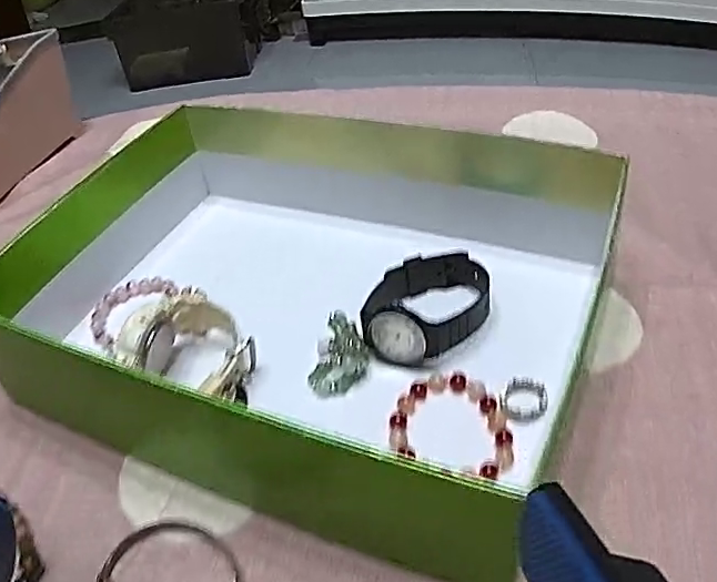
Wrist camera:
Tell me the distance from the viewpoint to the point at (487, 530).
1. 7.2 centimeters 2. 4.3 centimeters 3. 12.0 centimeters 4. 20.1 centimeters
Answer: 4. 20.1 centimeters
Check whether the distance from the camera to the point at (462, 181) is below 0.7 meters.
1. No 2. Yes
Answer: 2. Yes
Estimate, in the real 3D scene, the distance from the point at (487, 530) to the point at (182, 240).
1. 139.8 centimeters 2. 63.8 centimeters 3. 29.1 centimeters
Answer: 3. 29.1 centimeters
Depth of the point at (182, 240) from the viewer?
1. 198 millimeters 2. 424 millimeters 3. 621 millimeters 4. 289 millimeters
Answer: 2. 424 millimeters
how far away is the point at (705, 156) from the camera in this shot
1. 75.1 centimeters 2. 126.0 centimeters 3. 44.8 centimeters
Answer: 3. 44.8 centimeters
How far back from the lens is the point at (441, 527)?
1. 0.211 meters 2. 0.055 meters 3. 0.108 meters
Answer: 1. 0.211 meters
